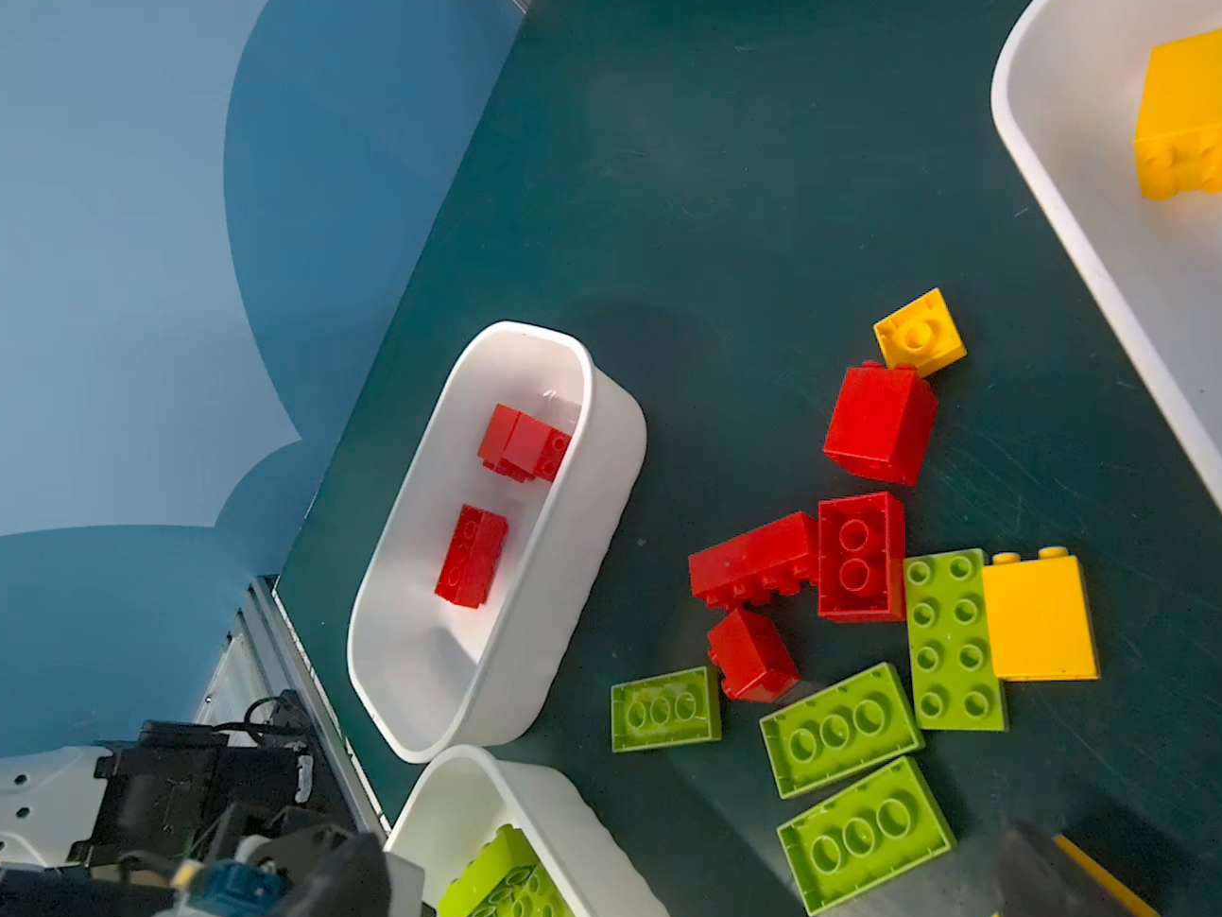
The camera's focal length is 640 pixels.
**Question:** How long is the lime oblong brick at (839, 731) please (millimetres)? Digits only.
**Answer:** 64

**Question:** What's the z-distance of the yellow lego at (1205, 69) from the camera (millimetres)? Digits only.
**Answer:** 223

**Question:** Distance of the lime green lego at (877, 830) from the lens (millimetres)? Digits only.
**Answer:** 246

